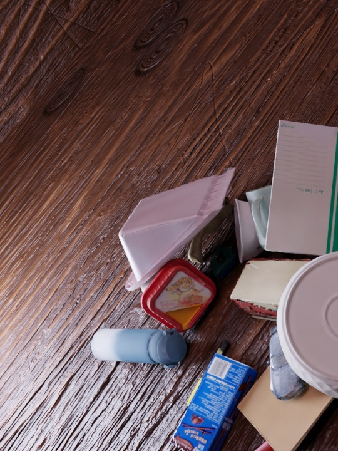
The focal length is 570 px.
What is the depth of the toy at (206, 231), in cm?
116.4
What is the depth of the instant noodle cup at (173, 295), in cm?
107.8
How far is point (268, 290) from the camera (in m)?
0.874
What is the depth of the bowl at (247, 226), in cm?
104.4
